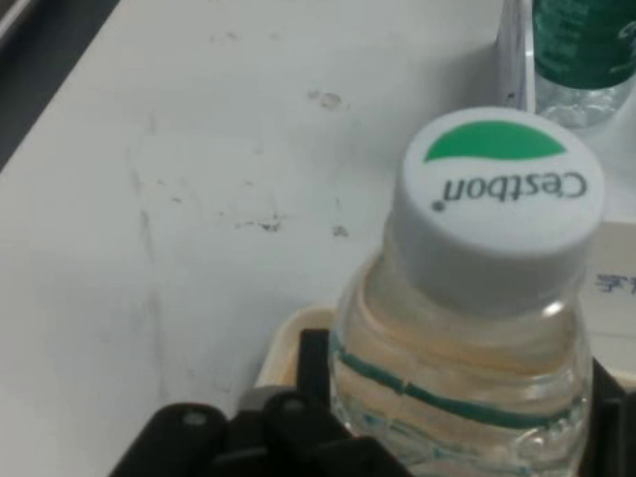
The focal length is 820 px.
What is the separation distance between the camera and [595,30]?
0.396 meters

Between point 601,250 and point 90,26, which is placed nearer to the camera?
point 601,250

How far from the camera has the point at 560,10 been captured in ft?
1.304

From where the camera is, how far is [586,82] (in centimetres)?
42.3

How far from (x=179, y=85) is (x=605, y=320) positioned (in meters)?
0.272

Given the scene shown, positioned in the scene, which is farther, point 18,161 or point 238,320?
point 18,161

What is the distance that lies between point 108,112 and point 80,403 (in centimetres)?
18.4

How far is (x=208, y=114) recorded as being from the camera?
0.476 metres

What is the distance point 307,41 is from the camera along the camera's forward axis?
0.511 m

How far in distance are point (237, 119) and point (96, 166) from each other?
0.083 metres

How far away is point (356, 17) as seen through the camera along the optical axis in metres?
0.524

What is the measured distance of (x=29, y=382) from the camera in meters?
0.375

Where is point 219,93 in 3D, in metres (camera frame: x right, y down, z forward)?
(-0.058, -0.086, 0.486)

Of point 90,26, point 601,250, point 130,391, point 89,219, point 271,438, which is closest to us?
point 271,438

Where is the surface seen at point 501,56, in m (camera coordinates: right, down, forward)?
(0.106, -0.106, 0.482)

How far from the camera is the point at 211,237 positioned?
16.60 inches

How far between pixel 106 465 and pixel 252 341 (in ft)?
0.272

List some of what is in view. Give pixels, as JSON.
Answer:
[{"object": "bottle", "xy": [473, 345]}]
